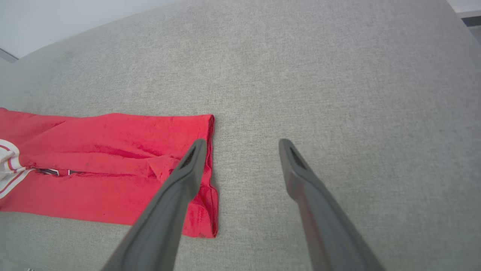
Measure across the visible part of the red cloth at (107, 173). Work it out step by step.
Real size ~ 14.1 cm
Opposite edges: (106, 222), (110, 114)
Apparent size = sqrt((110 - 106)**2 + (222 - 114)**2) = 108 px
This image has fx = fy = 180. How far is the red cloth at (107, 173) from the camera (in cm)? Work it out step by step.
Distance from the camera = focal length * real size / apparent size = 180 * 14.1 / 108 = 23.5 cm
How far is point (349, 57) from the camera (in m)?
0.221
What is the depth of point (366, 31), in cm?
23.3
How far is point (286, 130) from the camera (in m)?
0.202
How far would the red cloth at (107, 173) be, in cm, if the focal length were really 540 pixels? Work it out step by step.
Distance from the camera = focal length * real size / apparent size = 540 * 14.1 / 108 = 70.5 cm
